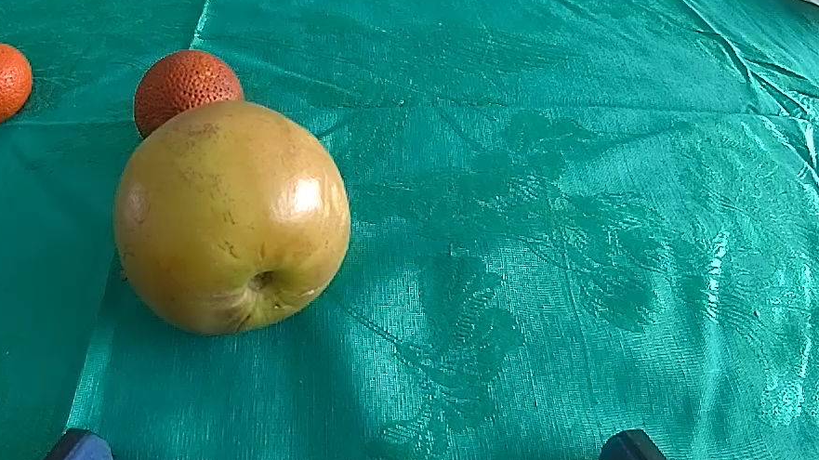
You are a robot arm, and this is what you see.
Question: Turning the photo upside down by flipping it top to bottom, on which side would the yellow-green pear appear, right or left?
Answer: left

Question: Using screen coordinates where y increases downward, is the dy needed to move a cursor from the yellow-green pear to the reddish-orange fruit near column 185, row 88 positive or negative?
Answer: negative

